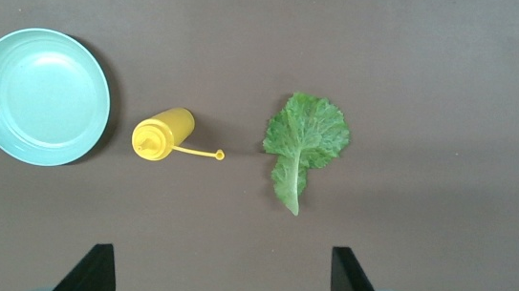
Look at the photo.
Prompt: Is the yellow squeeze bottle at x=160, y=134 within reach for the gripper fingertips if they can only go 40 cm in a straight line? Reply YES or NO.
Response: YES

Prompt: Going by the photo, to move the yellow squeeze bottle at x=160, y=134 to where the lettuce leaf at x=309, y=133 is, would you go right or left?
Response: right

